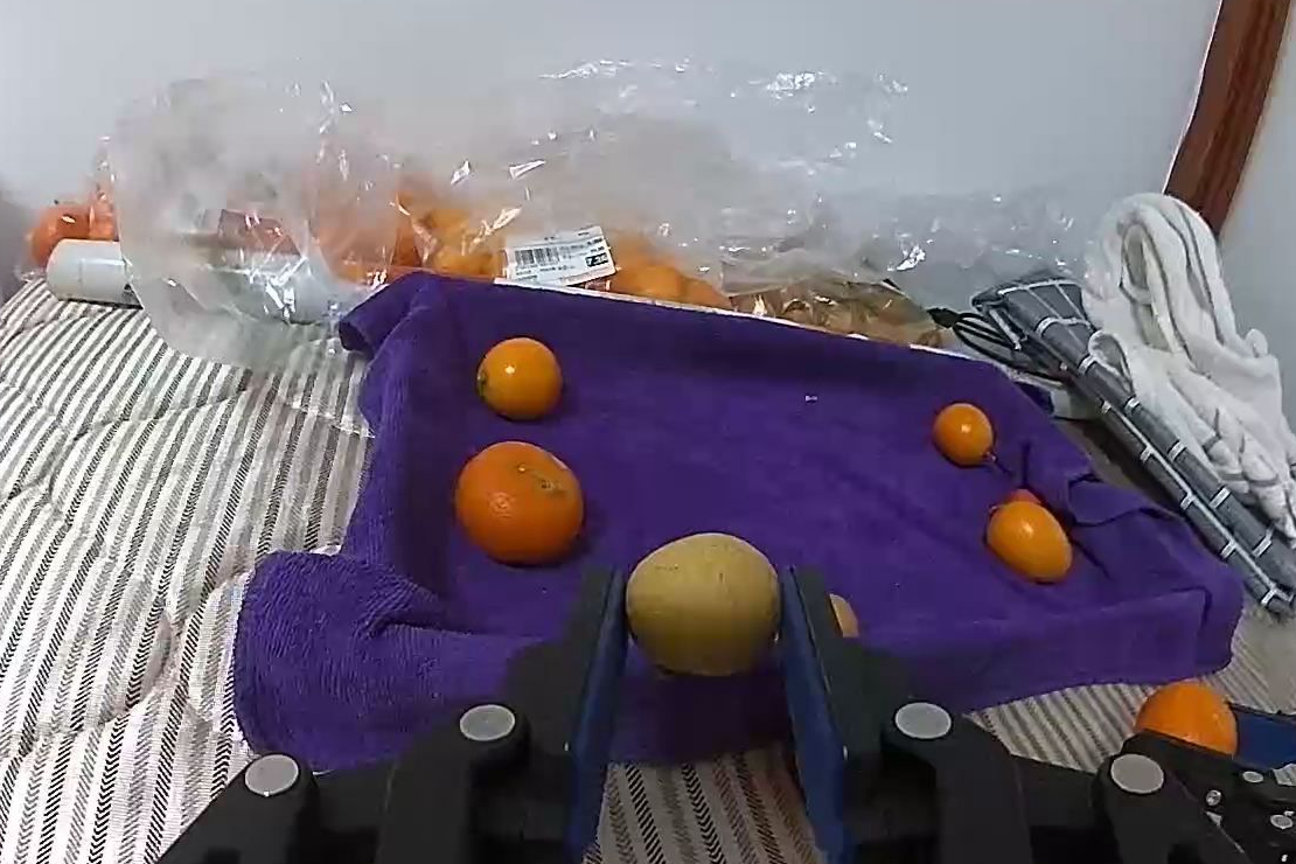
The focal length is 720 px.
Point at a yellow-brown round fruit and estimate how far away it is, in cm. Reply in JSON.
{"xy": [702, 596], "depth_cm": 10.9}
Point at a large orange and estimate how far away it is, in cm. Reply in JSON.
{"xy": [514, 496], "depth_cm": 21.1}
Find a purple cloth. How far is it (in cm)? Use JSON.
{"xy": [786, 438], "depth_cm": 33.9}
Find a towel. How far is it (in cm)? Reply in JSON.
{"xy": [1156, 301], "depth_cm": 43.3}
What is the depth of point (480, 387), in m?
0.280
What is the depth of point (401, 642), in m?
0.144
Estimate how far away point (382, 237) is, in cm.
31.7
